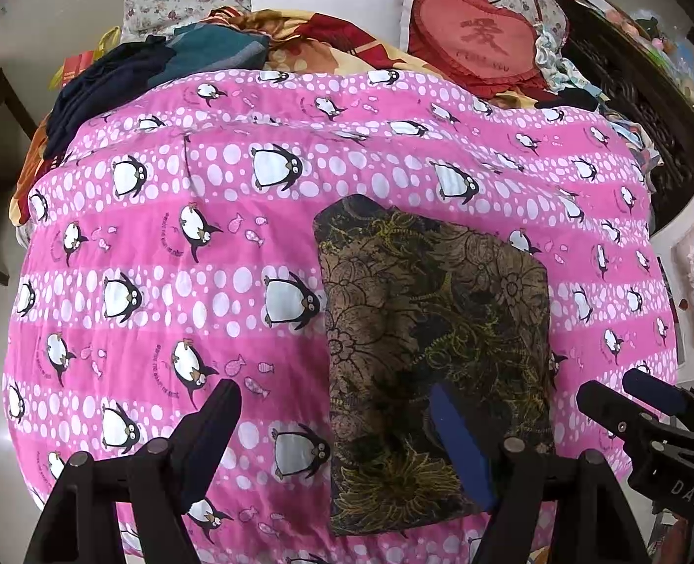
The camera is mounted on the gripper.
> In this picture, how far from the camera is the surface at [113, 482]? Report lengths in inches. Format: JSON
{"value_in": 2.0}
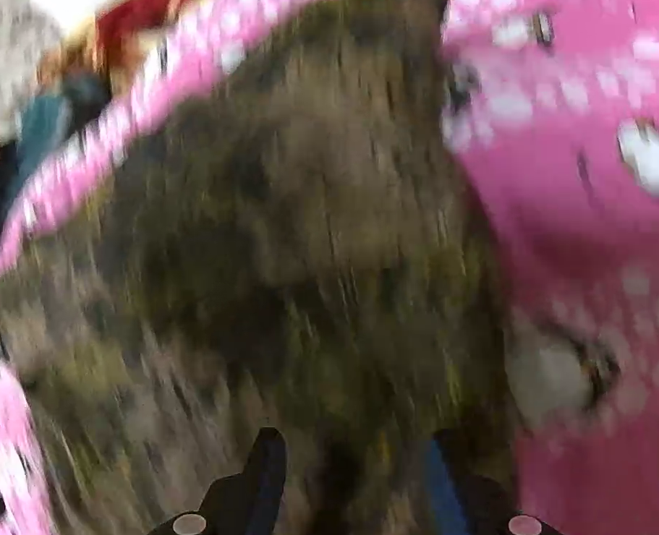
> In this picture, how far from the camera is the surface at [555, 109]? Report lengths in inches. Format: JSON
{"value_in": 6.5}
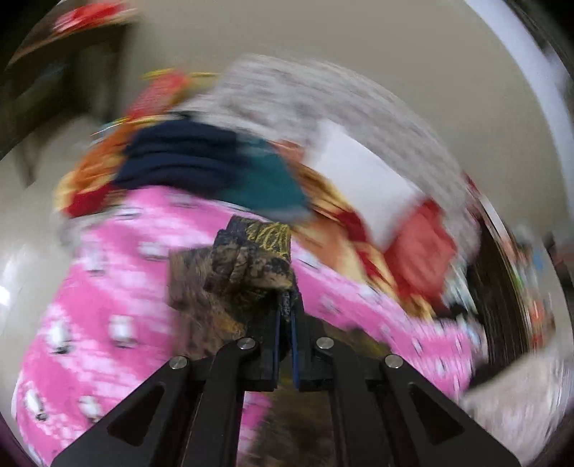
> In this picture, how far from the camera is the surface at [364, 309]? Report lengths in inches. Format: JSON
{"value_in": 19.0}
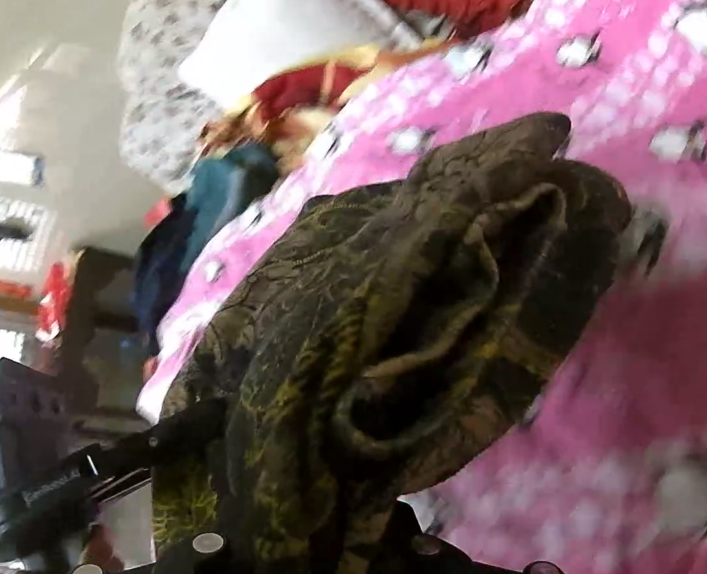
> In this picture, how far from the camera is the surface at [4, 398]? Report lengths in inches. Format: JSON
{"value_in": 6.1}
